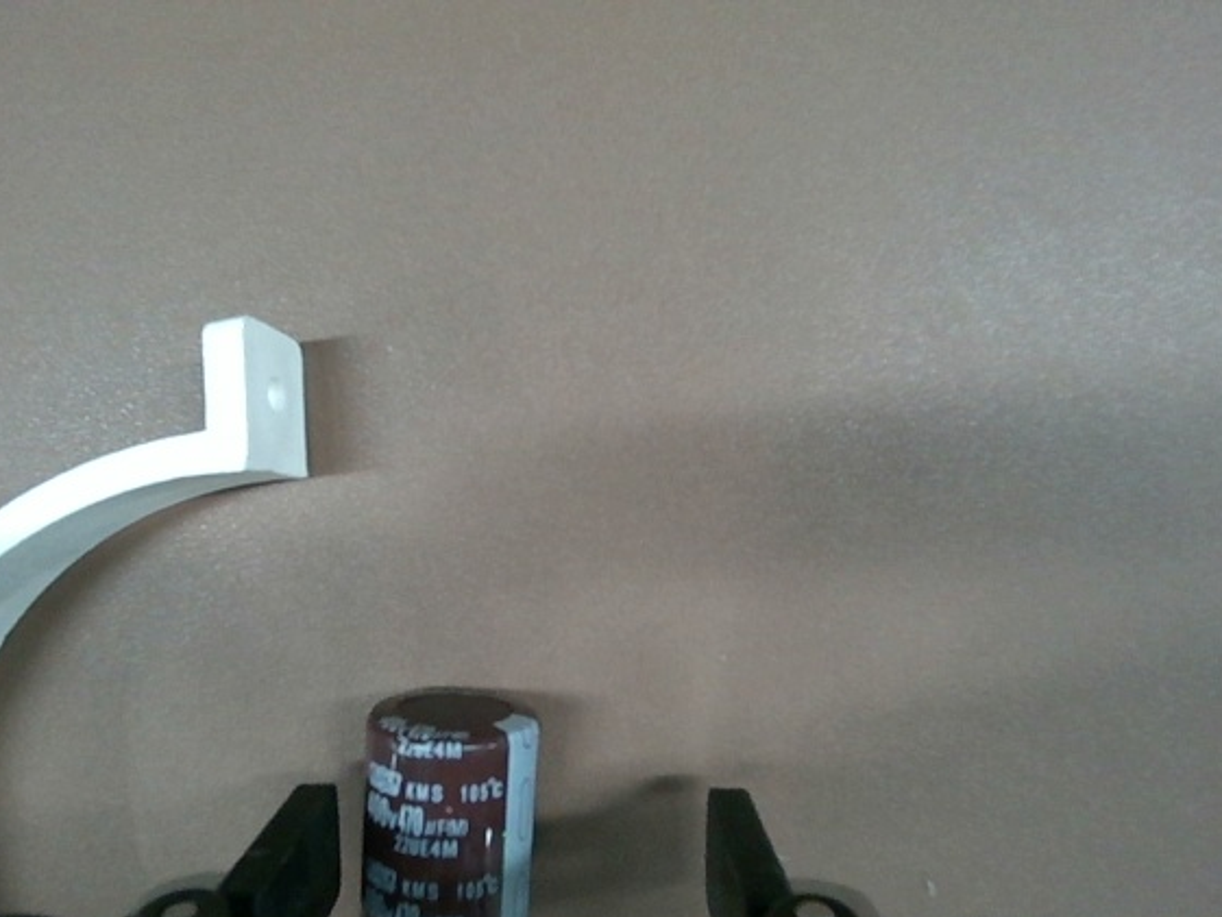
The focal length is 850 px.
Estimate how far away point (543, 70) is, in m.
0.151
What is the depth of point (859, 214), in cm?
15.2
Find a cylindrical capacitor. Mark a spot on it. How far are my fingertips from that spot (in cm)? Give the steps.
Where the fingertips would meet: pixel (520, 851), depth ≈ 16.4 cm
Cylindrical capacitor: pixel (451, 752), depth ≈ 13.6 cm
Ahead = object depth - fingertip depth = 13.6 - 16.4 = -2.8 cm
Right of the fingertips ≈ -0.9 cm
Down from the fingertips ≈ -2.7 cm
Total distance = sqrt(ahead^2 + right^2 + down^2) = sqrt((-2.8)^2 + (-0.9)^2 + (-2.7)^2) = 4.0 cm
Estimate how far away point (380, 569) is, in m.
0.160
